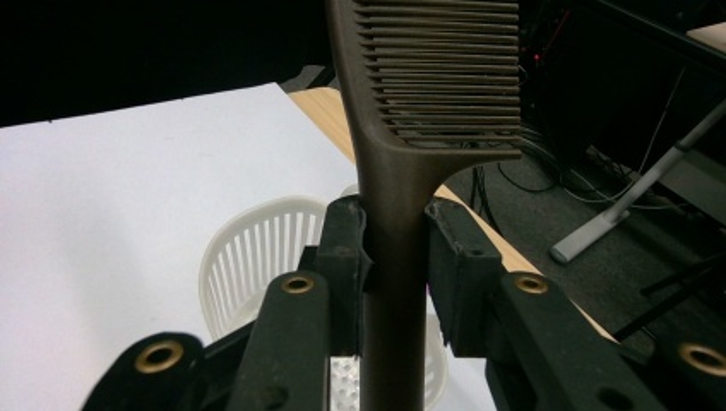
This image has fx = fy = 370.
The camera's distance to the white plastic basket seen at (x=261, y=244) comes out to 24 centimeters.
